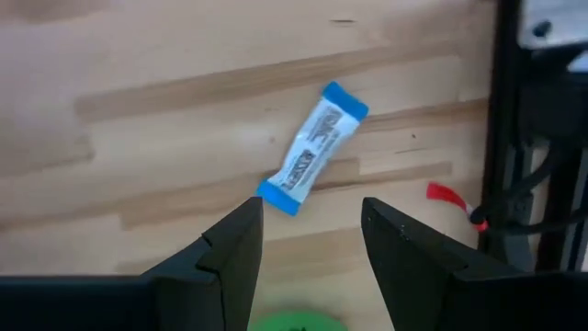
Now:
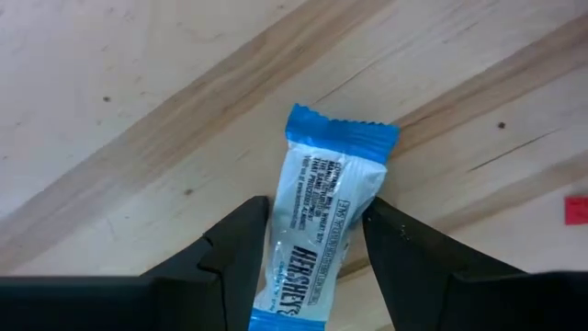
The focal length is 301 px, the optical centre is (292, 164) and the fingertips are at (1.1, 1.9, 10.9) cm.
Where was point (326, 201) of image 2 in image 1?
[330, 129]
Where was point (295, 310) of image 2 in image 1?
[290, 186]
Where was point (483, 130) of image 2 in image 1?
[406, 135]
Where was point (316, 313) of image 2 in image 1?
[299, 195]
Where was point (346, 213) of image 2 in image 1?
[337, 137]
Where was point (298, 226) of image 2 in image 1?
[310, 139]
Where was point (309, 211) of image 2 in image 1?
[320, 131]
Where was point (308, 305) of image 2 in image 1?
[298, 186]
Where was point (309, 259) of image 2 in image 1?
[309, 158]
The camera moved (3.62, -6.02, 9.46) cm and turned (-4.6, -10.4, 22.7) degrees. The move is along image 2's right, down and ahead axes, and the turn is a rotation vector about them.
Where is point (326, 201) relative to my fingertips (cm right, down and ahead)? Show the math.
Same point in image 1: (330, 129)
Lens distortion: small
Corrected for the turn = (330, 129) rotated by (4.6, 10.4, -22.7) degrees = (364, 79)
Parallax in y = 79 − 201 = -122 px
Pixels from centre = 79 − 164 = -85 px
Depth = (focal length × move down − pixels from centre × move ahead) ÷ parallax = (301 × (-6.02) − (-85) × 9.46) ÷ (-122) = (-1812.02 − (-804.1)) ÷ (-122) = -1007.92 ÷ (-122) = 8.3 cm
Right of the camera = (x − centre x) × depth ÷ focal length = (326 − 292) × 8.3 ÷ 301 = 0.9 cm
Down from the camera = (y − centre y) × depth ÷ focal length = (201 − 164) × 8.3 ÷ 301 = 1.0 cm
Offset = (right, down, depth) − fingertips = (0.9, 1.0, 8.3) − (1.1, 1.9, 10.9) = (-0.2, -0.9, -2.6) cm
Between the fingers? maybe
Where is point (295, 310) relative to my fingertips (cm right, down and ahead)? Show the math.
Same point in image 1: (290, 186)
Lens distortion: small
Corrected for the turn = (290, 186) rotated by (4.6, 10.4, -22.7) degrees = (348, 151)
Parallax in y = 151 − 310 = -159 px
Pixels from centre = 151 − 164 = -13 px
Depth = (focal length × move down − pixels from centre × move ahead) ÷ parallax = (301 × (-6.02) − (-13) × 9.46) ÷ (-159) = (-1812.02 − (-122.98)) ÷ (-159) = -1689.04 ÷ (-159) = 10.6 cm
Right of the camera = (x − centre x) × depth ÷ focal length = (295 − 292) × 10.6 ÷ 301 = 0.1 cm
Down from the camera = (y − centre y) × depth ÷ focal length = (310 − 164) × 10.6 ÷ 301 = 5.1 cm
Offset = (right, down, depth) − fingertips = (0.1, 5.1, 10.6) − (1.1, 1.9, 10.9) = (-1.0, 3.2, -0.3) cm
Between the fingers? no
